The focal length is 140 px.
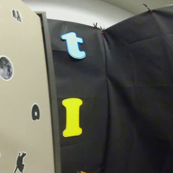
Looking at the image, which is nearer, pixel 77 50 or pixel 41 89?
pixel 41 89

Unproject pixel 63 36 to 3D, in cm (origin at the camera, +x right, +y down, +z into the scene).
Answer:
(-16.9, -52.2, 119.4)

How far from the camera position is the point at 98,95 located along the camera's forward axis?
4.218 ft

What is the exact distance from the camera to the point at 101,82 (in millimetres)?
1328

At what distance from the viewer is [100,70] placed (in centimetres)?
134.6

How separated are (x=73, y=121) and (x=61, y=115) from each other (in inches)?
4.84

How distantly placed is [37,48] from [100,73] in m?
1.00

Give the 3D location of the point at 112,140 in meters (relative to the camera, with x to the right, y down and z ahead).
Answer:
(0.265, 0.545, 1.198)

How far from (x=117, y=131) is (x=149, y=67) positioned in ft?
2.25

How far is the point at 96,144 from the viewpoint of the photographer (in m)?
1.21

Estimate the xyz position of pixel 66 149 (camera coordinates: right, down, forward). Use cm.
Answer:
(-14.1, 59.6, 104.8)

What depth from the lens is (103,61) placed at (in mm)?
1389

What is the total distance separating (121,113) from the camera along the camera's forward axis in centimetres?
121.7

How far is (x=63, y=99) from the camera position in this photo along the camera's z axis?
1.10 meters

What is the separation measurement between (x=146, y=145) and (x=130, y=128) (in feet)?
0.74

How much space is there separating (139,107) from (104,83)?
44.0cm

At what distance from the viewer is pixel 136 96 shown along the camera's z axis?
1.08 m

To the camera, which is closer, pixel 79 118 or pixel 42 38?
pixel 42 38

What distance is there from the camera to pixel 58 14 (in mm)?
1295

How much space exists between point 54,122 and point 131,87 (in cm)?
88.8
